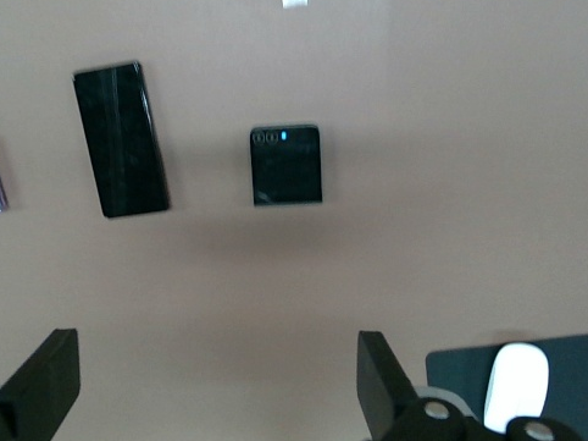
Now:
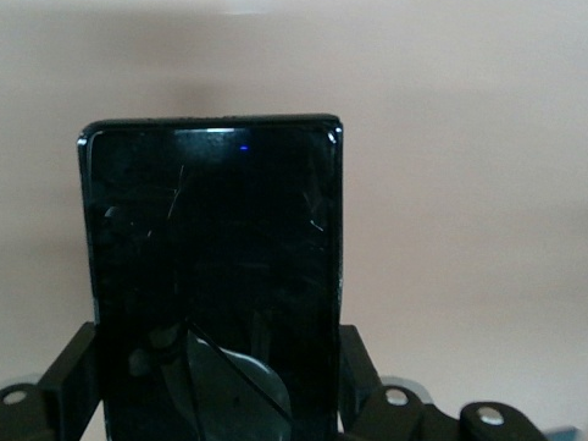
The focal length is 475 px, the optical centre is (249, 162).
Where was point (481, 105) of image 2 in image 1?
[452, 46]
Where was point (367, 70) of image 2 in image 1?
[368, 28]
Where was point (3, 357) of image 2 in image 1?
[152, 233]
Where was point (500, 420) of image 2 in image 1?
on the gripper
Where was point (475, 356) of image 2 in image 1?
[492, 250]
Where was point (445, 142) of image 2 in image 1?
[431, 73]
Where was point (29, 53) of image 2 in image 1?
[174, 34]
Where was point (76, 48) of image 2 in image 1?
[198, 29]
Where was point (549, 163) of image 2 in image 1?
[515, 85]
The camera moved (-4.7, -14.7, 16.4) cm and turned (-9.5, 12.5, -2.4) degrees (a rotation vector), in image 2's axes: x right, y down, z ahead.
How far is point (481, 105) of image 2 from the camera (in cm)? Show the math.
In image 1: (452, 46)
Lens distortion: small
Without the rotation = (452, 46) rotated by (9.5, -12.5, 2.4) degrees = (351, -24)
Parallax in x = 351 − 481 = -130 px
Pixels from centre = 351 − 249 = 102 px
Depth = (focal length × move right − pixels from centre × move ahead) ÷ parallax = (475 × (-4.7) − 102 × 16.4) ÷ (-130) = (-2232.5 − 1672.8) ÷ (-130) = -3905.3 ÷ (-130) = 30.0 cm
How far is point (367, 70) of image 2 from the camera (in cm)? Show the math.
In image 1: (368, 28)
Lens distortion: small
Without the rotation = (368, 28) rotated by (9.5, -12.5, 2.4) degrees = (273, -53)
Parallax in y = -53 − 70 = -123 px
Pixels from centre = -53 − 162 = -215 px
Depth = (focal length × move down − pixels from centre × move ahead) ÷ parallax = (475 × (-14.7) − (-215) × 16.4) ÷ (-123) = (-6982.5 − (-3526)) ÷ (-123) = -3456.5 ÷ (-123) = 28.1 cm
